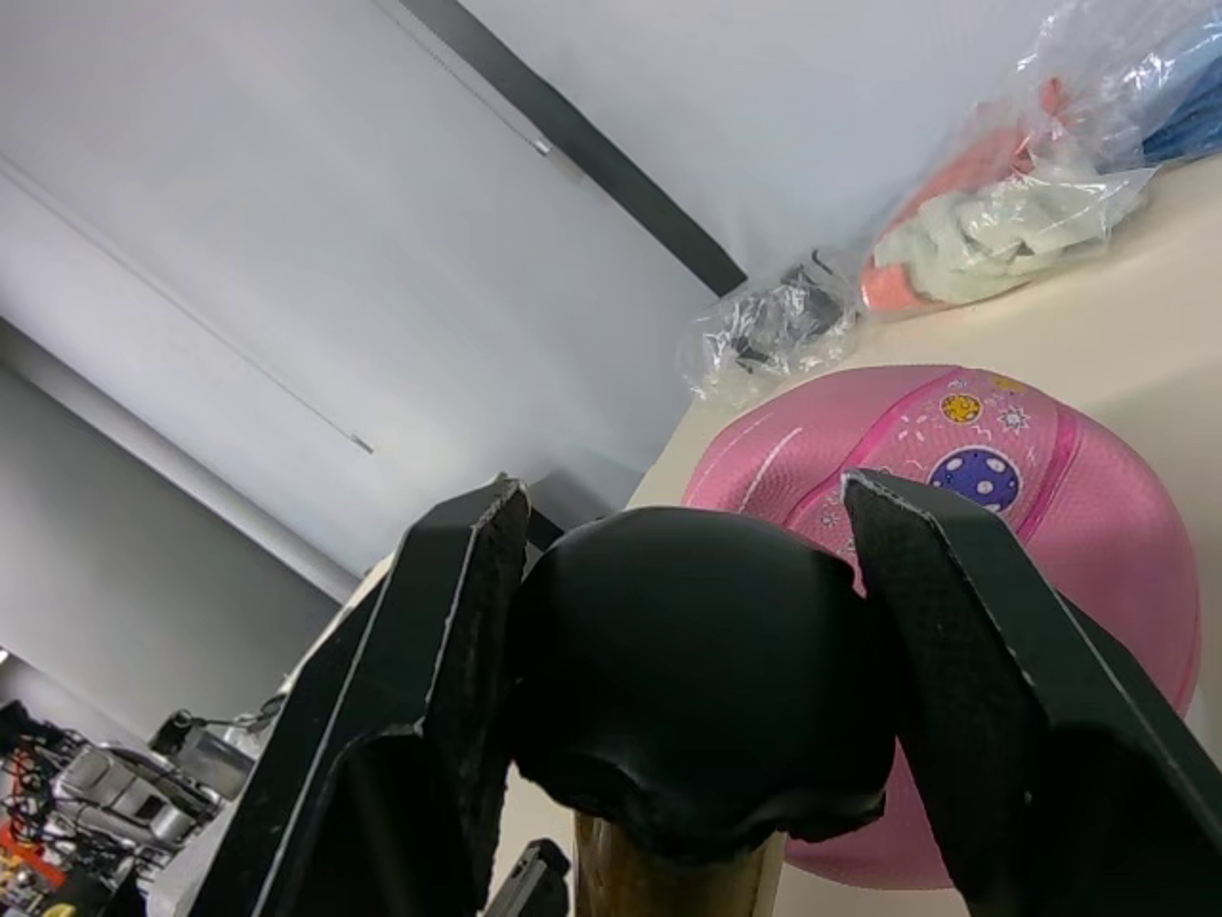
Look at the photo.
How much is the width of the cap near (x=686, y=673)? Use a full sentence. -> For the cap near (x=686, y=673), the width is 3.9 cm.
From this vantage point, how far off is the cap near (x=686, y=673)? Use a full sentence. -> The distance from the camera to the cap near (x=686, y=673) is 7.1 cm.
